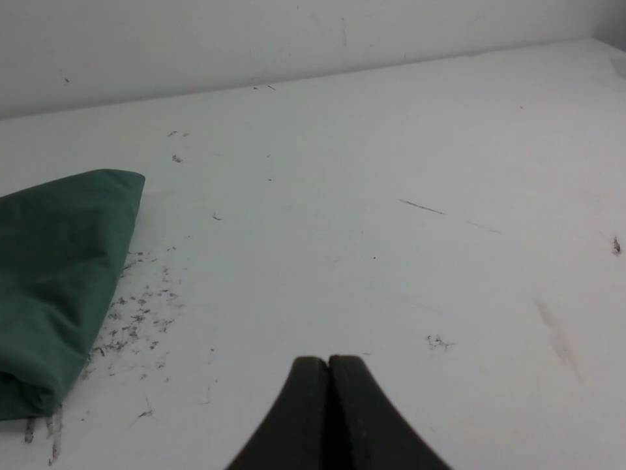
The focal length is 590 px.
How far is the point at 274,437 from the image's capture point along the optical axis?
84 millimetres

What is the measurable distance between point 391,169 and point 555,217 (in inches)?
5.82

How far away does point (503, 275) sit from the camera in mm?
383

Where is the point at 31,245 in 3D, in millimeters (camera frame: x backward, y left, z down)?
(-407, 193, 7)

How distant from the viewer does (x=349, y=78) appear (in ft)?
2.488

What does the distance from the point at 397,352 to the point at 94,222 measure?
0.227 metres

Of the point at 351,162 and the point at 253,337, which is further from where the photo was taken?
the point at 351,162

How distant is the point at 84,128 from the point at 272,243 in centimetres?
36.1

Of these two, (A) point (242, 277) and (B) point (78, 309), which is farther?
(A) point (242, 277)

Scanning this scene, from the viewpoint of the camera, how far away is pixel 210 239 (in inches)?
17.68

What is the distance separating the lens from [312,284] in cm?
38.8

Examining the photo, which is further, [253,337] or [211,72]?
[211,72]

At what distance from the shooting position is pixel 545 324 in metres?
0.341

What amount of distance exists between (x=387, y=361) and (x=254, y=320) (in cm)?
8.8

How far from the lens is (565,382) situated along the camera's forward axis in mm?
303

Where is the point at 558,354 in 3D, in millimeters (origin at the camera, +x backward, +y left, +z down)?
(-319, -132, 64)

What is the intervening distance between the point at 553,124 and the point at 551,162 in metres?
0.087

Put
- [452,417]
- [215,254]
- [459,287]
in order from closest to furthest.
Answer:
[452,417] < [459,287] < [215,254]

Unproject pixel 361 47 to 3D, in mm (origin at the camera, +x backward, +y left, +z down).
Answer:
(-769, -62, -242)

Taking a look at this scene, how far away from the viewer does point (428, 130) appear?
0.593 m

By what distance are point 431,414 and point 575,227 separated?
0.678 ft

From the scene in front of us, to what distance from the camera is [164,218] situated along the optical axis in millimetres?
484

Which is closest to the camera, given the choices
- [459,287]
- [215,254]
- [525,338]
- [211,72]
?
[525,338]
